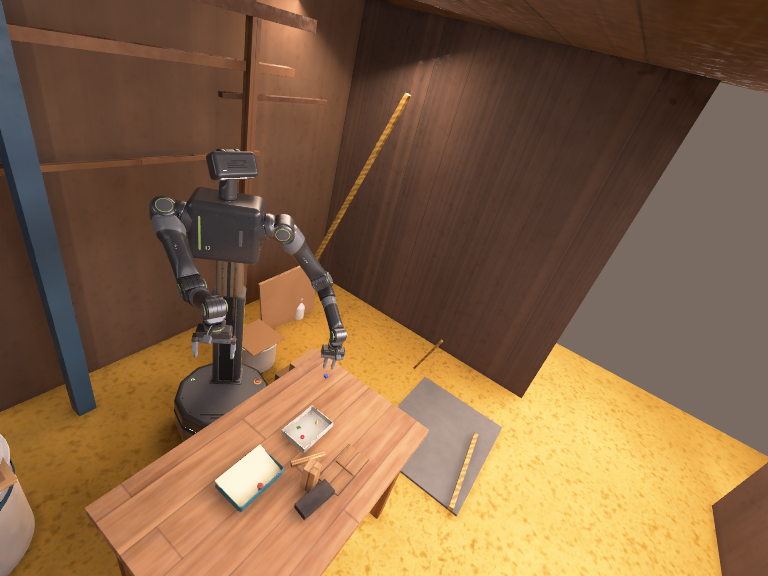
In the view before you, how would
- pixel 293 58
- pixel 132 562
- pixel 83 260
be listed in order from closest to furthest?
pixel 132 562, pixel 83 260, pixel 293 58

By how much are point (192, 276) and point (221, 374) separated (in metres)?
1.03

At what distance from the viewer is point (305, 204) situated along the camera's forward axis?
134.46 inches

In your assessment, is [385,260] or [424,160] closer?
[424,160]

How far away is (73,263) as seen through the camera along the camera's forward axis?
2.08m

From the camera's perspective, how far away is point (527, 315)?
2.97m

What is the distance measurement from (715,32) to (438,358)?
2720 mm

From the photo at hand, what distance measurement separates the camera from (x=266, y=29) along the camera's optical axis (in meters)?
2.34

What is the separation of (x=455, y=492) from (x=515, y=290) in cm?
150.1

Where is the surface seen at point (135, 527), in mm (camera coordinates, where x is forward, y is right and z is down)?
(1203, -784, 755)

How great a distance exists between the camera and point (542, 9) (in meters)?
1.51

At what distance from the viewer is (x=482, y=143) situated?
8.975 ft

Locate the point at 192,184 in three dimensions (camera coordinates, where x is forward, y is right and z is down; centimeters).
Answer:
(242.7, -121.8, -65.8)

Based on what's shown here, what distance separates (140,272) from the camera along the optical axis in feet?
7.95

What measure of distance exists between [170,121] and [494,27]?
206.1 cm

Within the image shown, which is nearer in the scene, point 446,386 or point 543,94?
point 543,94

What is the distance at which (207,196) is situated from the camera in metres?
1.57

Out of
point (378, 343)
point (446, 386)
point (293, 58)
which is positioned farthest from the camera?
point (378, 343)

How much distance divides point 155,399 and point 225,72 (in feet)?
6.74

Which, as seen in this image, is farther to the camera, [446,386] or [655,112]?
[446,386]

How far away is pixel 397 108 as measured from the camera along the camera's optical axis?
2.71 m

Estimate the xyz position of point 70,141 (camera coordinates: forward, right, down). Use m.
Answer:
(1.809, -1.487, -0.695)

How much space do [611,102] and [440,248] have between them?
1496mm
